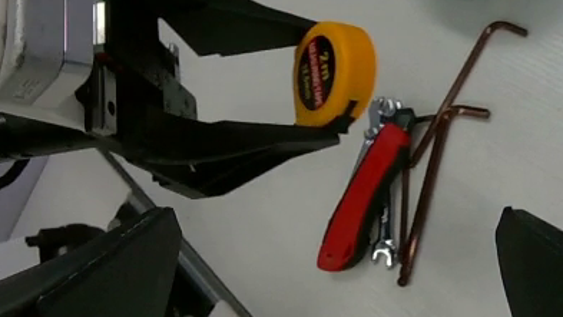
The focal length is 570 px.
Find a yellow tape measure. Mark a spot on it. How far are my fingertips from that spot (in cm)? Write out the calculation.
Where the fingertips would meet: at (334, 219), depth: about 14.9 cm
Yellow tape measure: at (334, 73), depth: about 28.7 cm
Forward = object depth - fingertip depth = 28.7 - 14.9 = 13.8 cm
Right of the fingertips: about 0.0 cm
Down from the fingertips: about -5.4 cm
Distance = sqrt(forward^2 + right^2 + down^2) = sqrt(13.8^2 + 0.0^2 + (-5.4)^2) = 14.8 cm
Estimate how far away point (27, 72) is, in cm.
17.9
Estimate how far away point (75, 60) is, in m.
0.18
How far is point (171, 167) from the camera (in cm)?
25.9
